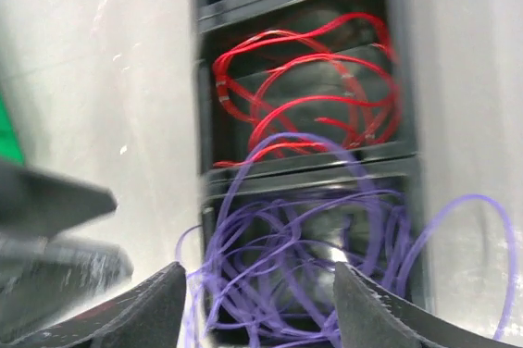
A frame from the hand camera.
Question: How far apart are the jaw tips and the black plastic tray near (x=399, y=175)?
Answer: About 0.107 metres straight-line.

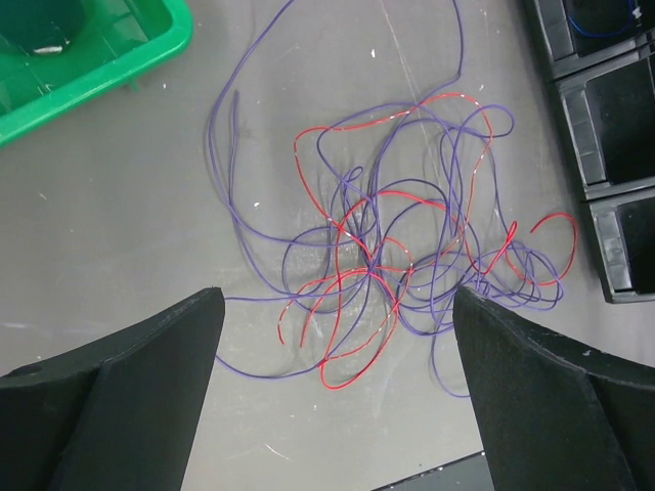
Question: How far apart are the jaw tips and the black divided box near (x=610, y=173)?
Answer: About 0.391 metres straight-line.

